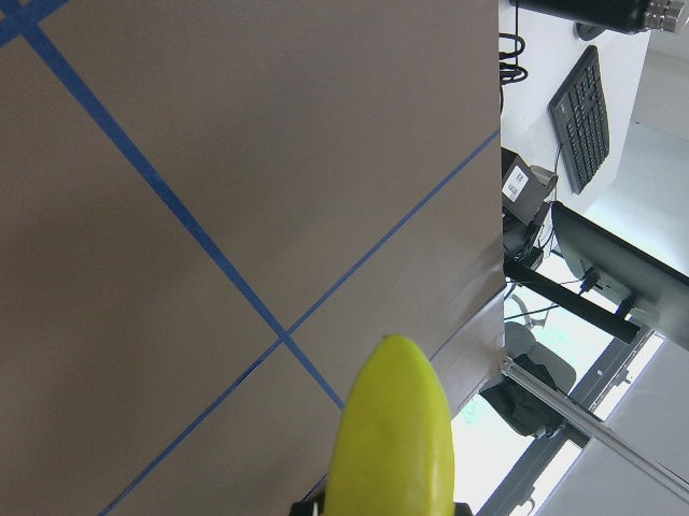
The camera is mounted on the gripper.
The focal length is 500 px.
- The spot at (243, 418): how much farther than the spot at (341, 131)?
- 133 millimeters
- The spot at (328, 289): how much farther than the spot at (173, 335)?
- 134 millimeters
- The spot at (591, 98): how much farther than the spot at (368, 252)?
- 447 millimeters
- How far from the camera would you say the spot at (459, 350) is?
- 1013 millimeters
